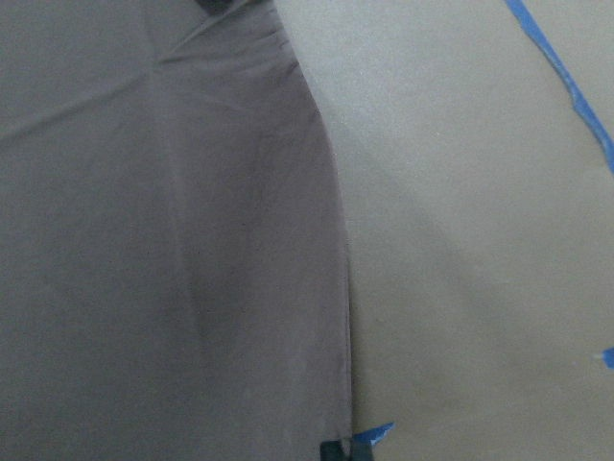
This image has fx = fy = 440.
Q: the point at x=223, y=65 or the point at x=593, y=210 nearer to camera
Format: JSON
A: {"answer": "point at x=593, y=210"}
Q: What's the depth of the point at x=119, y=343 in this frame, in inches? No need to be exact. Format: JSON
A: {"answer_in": 11}
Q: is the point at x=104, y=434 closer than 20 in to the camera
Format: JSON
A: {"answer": true}
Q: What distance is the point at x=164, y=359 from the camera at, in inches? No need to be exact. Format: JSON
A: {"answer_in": 11}
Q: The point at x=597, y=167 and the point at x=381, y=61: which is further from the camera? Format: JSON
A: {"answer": "point at x=381, y=61"}
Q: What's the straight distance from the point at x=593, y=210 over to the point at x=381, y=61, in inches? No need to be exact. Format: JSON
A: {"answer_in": 7}
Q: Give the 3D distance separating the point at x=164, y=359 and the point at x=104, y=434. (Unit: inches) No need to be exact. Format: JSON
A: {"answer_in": 2}
